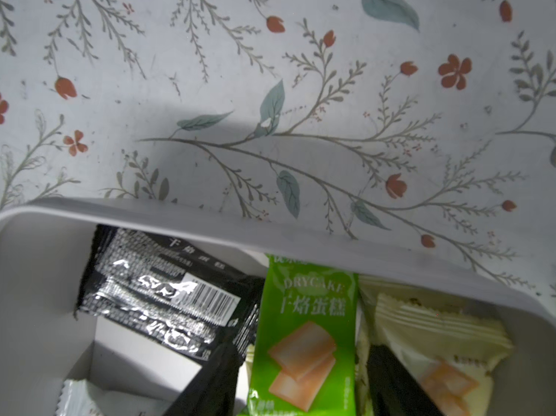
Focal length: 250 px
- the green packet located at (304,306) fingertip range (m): 0.02
